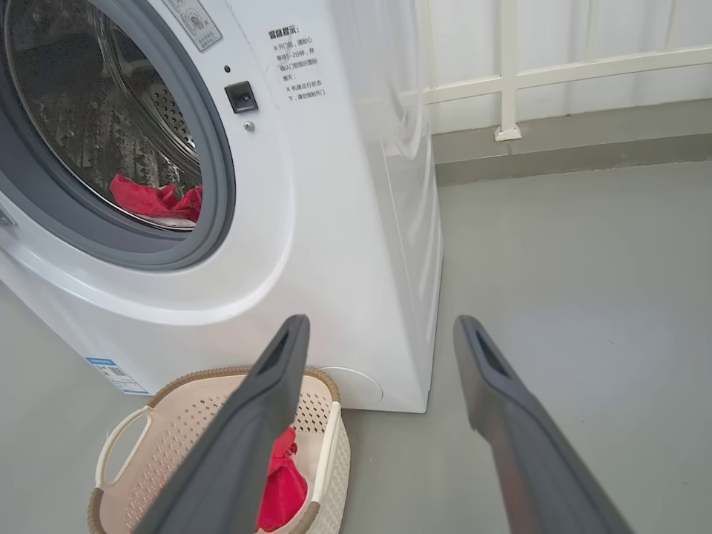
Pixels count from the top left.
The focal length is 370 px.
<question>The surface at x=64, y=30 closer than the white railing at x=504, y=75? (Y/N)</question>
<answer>Y</answer>
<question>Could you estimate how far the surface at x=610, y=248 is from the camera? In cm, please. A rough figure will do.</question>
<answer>About 72 cm.</answer>
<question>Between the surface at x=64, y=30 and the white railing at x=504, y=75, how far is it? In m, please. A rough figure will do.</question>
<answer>About 0.99 m.</answer>
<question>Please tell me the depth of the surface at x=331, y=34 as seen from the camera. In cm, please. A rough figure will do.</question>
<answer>24 cm.</answer>
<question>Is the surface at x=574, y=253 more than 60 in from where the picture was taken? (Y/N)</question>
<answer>N</answer>
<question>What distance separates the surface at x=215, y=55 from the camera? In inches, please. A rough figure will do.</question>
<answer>Approximately 11 in.</answer>
